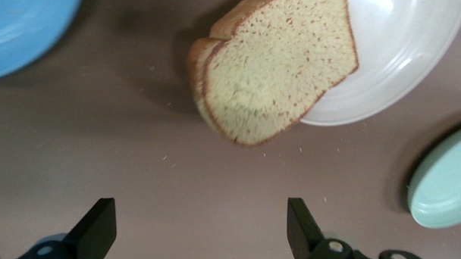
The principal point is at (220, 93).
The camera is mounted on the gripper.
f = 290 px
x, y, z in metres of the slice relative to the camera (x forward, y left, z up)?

(0.219, -0.044, 0.013)

